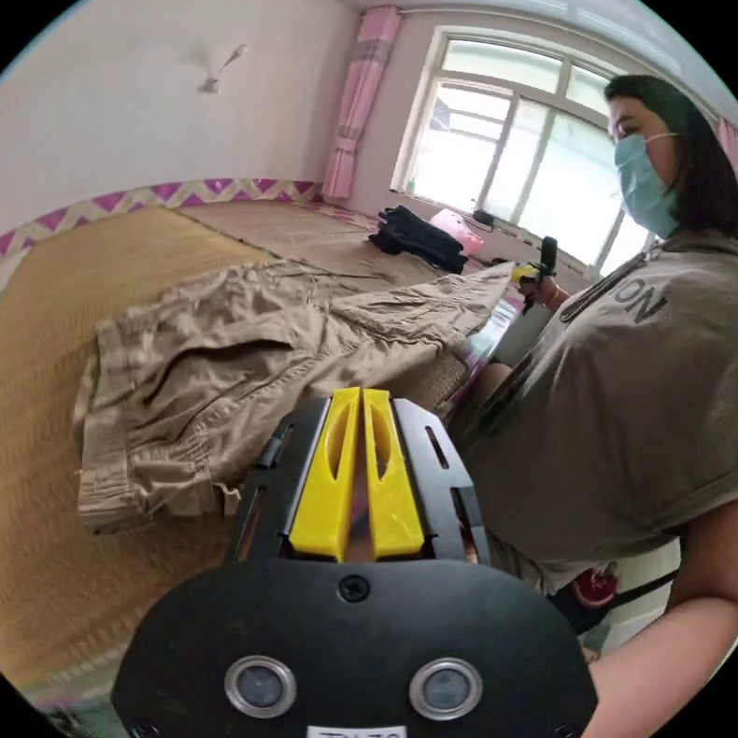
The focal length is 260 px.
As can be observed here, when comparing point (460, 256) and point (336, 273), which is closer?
point (336, 273)

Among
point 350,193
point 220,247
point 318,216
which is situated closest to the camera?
point 220,247

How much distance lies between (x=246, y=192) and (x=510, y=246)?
2980 mm

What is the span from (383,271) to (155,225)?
159.1 centimetres

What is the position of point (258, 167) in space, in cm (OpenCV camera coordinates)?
(-127.2, -240.0, 242.5)

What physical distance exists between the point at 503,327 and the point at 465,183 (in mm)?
2355

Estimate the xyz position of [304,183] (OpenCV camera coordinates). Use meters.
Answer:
(-0.857, -2.537, 3.027)

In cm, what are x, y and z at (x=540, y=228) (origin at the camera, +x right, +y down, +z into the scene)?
(183.8, -153.6, 226.6)

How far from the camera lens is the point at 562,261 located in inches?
85.73

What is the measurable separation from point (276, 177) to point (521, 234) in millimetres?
2924

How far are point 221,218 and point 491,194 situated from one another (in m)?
2.68

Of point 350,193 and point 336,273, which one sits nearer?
point 336,273

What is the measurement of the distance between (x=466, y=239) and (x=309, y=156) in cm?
250.4

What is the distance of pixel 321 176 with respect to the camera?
3.14 m

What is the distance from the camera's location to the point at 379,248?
1.66m

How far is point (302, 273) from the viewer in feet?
3.37

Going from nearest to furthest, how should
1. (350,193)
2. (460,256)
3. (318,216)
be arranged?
(460,256), (318,216), (350,193)

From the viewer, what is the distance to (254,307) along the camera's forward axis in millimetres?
738

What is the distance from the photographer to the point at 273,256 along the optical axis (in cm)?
111.7

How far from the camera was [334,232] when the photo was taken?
70.88 inches

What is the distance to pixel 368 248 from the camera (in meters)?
1.62

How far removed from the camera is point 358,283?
1.10m

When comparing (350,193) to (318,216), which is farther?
(350,193)
